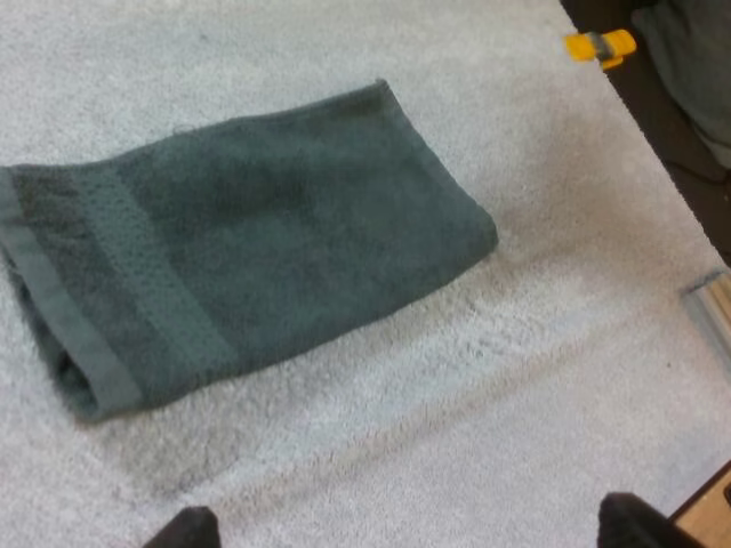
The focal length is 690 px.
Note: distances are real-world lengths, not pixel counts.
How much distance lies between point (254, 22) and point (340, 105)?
0.237 feet

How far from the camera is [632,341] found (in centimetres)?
51.3

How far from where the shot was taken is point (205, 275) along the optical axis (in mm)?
349

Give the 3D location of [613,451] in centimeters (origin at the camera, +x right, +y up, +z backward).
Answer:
(15.4, -10.9, -46.0)

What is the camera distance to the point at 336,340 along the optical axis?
379mm

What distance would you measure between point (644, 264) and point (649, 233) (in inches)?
1.38

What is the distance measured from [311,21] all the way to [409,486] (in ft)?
0.985

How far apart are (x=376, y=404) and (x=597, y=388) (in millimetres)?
179

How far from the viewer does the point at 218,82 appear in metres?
0.402

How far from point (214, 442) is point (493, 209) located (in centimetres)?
26.0

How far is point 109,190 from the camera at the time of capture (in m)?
0.339

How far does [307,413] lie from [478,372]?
119 millimetres

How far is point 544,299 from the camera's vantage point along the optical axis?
0.479 meters

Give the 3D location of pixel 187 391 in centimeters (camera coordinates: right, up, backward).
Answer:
(-8.8, -4.9, -32.3)

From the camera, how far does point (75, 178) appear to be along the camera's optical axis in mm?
333

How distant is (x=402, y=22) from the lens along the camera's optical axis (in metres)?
0.509

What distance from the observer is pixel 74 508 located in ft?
0.933

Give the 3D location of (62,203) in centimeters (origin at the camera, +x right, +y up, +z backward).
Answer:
(-14.7, 3.8, -32.5)
